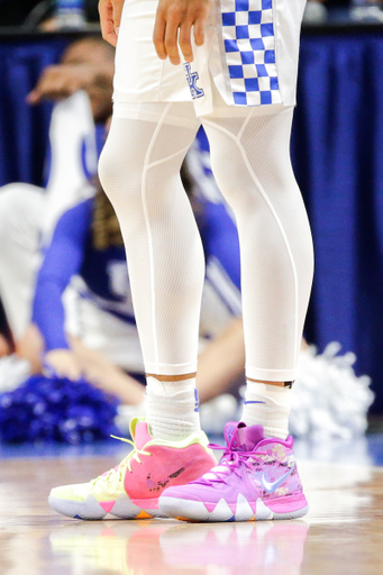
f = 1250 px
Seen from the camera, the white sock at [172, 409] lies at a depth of 2.45 meters.
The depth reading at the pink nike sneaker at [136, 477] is 2.42 meters.
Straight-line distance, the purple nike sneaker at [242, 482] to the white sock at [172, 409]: 0.21 meters.
